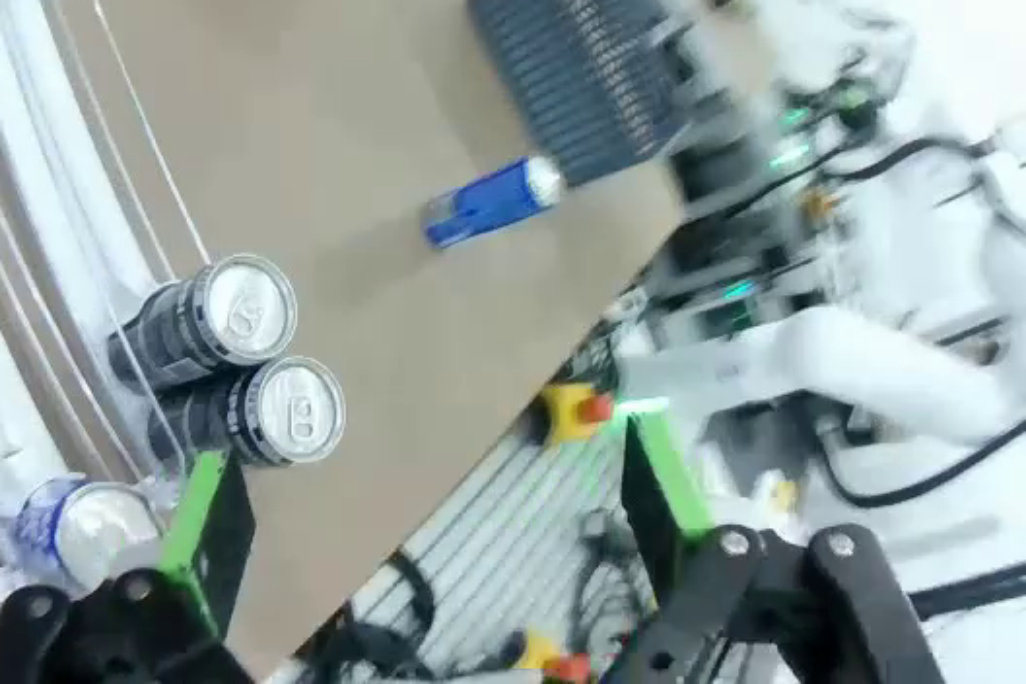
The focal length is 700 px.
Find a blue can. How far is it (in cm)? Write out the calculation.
Pixel: (527, 187)
Opposite edges: (481, 177), (503, 227)
Size in pixels = sqrt((503 - 481)**2 + (227 - 177)**2) = 55 px
Actual size ~ 5.0 cm
Distance = focal length * actual size / size in pixels = 700 * 5.0 / 55 = 63.6 cm
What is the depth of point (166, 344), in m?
0.356
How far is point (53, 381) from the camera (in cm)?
38.9
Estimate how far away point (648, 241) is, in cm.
102.6
